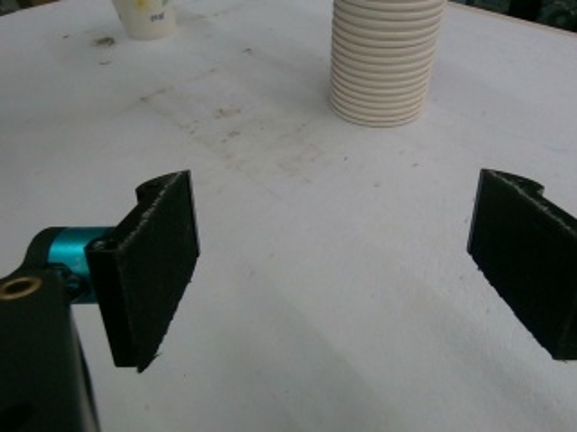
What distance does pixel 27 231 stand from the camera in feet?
0.734

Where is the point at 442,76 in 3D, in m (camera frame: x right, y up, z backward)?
(0.131, 0.119, -0.328)

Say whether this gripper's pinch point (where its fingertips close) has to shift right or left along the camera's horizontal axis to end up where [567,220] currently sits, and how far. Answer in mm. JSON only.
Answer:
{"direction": "right", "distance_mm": 43}

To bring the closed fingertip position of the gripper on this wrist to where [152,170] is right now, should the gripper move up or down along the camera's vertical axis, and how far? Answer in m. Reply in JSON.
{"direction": "up", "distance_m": 0.036}

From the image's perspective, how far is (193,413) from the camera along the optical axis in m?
0.150

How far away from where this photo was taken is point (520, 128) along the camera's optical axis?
10.59 inches

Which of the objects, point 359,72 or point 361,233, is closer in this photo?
point 361,233

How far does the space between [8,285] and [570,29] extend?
184.5cm

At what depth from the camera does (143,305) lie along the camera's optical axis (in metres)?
0.079

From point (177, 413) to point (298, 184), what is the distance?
0.138m

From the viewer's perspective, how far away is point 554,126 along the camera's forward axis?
269 millimetres

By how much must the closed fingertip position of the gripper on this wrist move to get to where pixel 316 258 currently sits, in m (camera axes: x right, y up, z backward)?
(0.001, -0.015, -0.086)

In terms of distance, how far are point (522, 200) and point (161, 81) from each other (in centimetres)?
32.4

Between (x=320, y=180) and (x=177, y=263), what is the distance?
0.154 metres

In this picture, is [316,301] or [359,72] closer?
[316,301]

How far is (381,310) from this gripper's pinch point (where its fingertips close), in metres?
0.079

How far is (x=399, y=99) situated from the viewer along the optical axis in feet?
0.869

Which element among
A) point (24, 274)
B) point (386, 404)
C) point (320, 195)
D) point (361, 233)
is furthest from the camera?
point (320, 195)

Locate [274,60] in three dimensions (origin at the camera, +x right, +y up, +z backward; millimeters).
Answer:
(-12, 145, -365)

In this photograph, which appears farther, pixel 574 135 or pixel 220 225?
pixel 574 135

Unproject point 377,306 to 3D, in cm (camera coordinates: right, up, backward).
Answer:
(4.1, -4.1, -17.7)

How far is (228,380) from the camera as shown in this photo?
15.8 centimetres

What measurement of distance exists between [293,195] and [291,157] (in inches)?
1.47

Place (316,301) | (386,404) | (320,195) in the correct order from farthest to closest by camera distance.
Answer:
1. (320,195)
2. (316,301)
3. (386,404)

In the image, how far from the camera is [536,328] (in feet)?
0.271

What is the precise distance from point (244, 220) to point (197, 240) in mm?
97

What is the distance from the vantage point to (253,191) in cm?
23.7
